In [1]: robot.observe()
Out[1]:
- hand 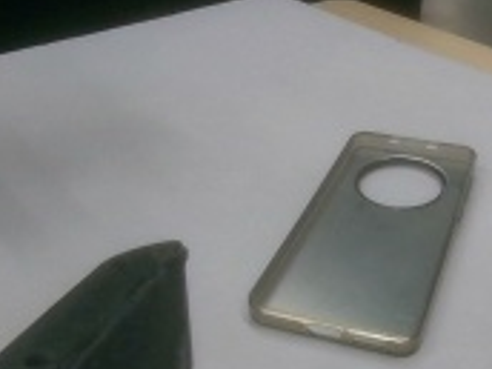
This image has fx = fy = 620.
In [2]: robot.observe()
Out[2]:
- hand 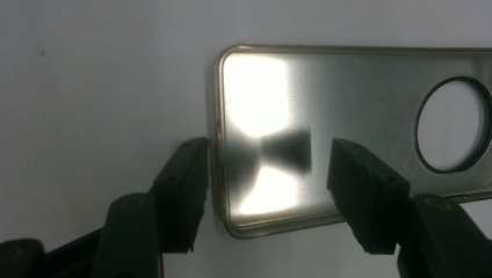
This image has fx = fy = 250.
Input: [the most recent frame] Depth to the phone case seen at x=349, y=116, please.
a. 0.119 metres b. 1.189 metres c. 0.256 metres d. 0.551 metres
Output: a. 0.119 metres
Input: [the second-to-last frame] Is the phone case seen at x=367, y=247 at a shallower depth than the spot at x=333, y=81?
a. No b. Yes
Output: b. Yes
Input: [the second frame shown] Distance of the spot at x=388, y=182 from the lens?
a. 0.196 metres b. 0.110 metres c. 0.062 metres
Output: c. 0.062 metres
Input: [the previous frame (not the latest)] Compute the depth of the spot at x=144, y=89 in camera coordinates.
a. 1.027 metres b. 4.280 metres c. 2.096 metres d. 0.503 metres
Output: d. 0.503 metres
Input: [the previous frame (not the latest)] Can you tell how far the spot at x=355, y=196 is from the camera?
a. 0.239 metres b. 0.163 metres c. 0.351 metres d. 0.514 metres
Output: c. 0.351 metres
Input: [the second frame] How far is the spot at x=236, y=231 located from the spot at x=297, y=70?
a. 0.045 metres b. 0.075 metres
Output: b. 0.075 metres
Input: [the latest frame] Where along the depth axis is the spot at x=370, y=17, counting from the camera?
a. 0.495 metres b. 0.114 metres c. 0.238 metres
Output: b. 0.114 metres
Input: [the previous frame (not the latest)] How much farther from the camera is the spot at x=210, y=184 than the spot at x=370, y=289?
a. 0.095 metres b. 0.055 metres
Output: a. 0.095 metres
